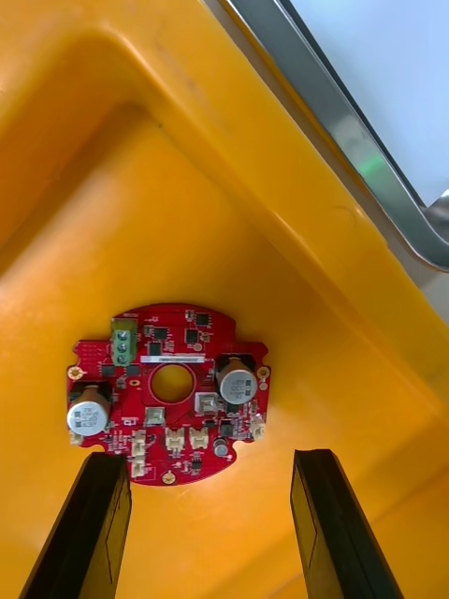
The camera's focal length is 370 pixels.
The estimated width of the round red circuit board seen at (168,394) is 9.0 cm.
